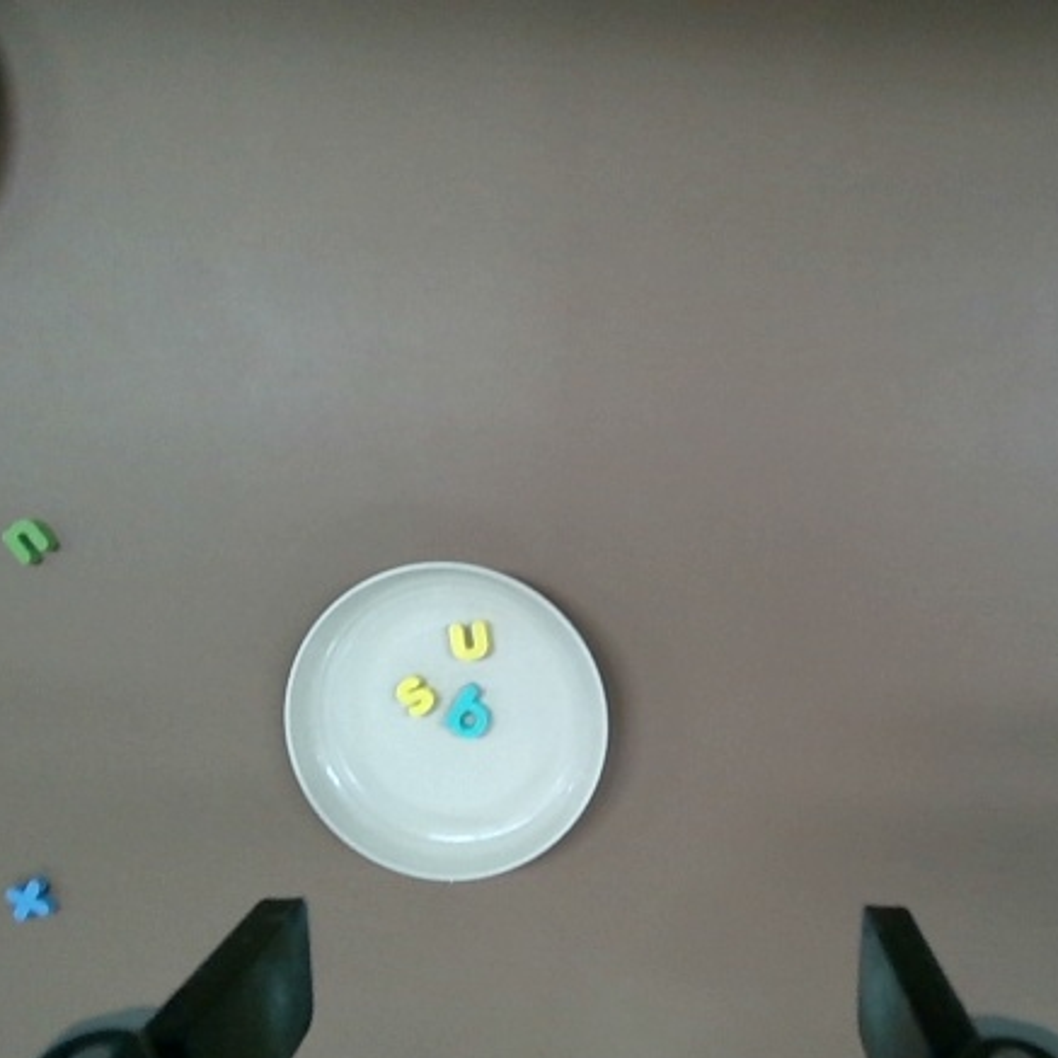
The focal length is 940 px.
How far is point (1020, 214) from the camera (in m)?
0.548
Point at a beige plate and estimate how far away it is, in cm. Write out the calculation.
Location: (395, 785)
Edge pixels: (331, 605), (562, 836)
Apparent size = sqrt((562 - 331)^2 + (836 - 605)^2) = 327 px
Real size: about 20.0 cm
Depth = focal length * real size / apparent size = 940 * 20.0 / 327 = 57.5 cm
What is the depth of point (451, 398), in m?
0.570
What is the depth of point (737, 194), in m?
0.551
